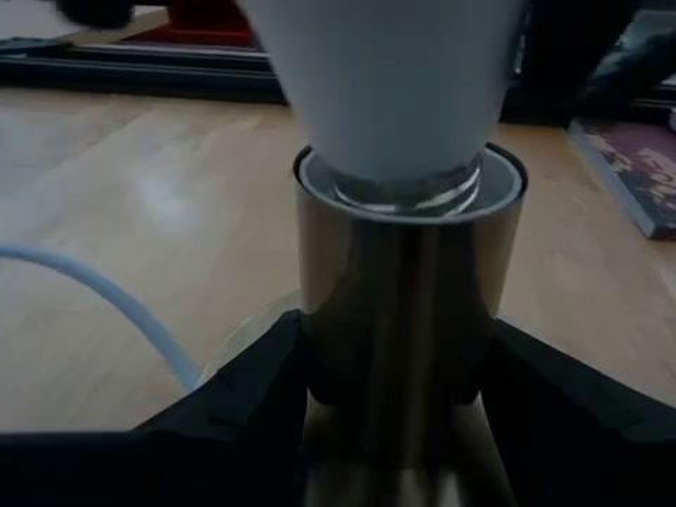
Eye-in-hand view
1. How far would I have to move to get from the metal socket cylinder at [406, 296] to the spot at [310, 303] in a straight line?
~2.1 cm
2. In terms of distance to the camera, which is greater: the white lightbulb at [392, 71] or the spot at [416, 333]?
That would be the spot at [416, 333].
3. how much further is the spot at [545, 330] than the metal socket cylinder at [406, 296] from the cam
Roughly 8.3 cm.
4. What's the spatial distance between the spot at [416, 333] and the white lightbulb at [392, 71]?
Close to 4.2 cm.
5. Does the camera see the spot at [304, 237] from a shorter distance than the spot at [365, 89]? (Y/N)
N.
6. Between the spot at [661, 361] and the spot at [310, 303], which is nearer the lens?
The spot at [310, 303] is closest.
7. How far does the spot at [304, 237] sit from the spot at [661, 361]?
Best guess: 13.4 cm.
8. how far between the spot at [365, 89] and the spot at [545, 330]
About 13.0 cm apart.
